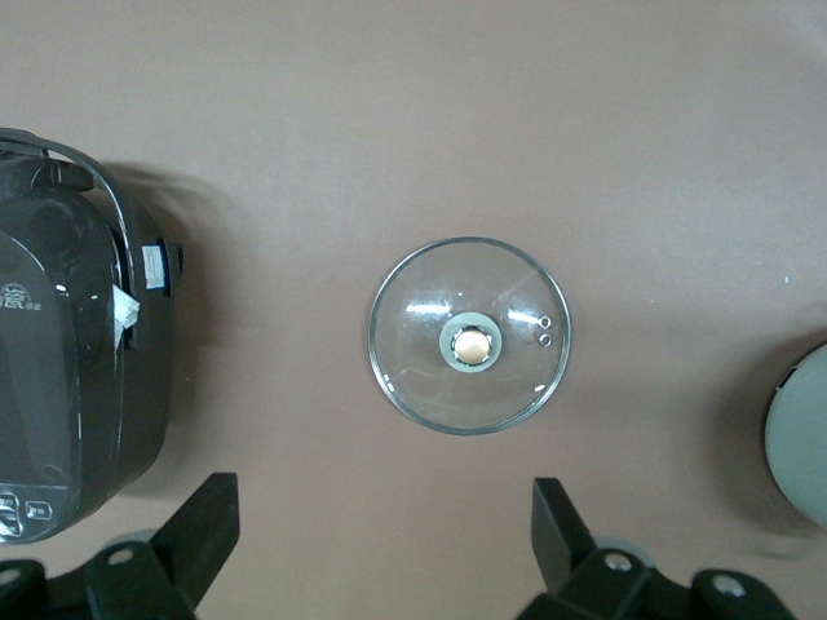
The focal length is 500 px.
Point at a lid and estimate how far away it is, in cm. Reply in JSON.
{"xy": [469, 335], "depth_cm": 54.4}
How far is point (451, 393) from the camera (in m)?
0.613
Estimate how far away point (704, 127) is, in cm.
56.4
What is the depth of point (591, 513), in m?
0.626
